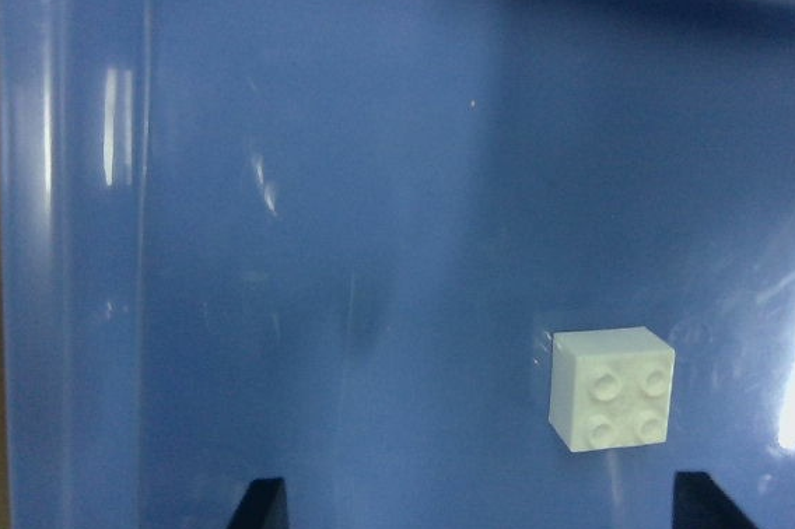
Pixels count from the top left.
wrist frame vert delta from the gripper axis to the block @ (612, 375) (cm; positive means up) = +2.0
required lateral move for the block @ (612, 375) = right
gripper advance needed to reach the block @ (612, 375) (cm) = 3.1
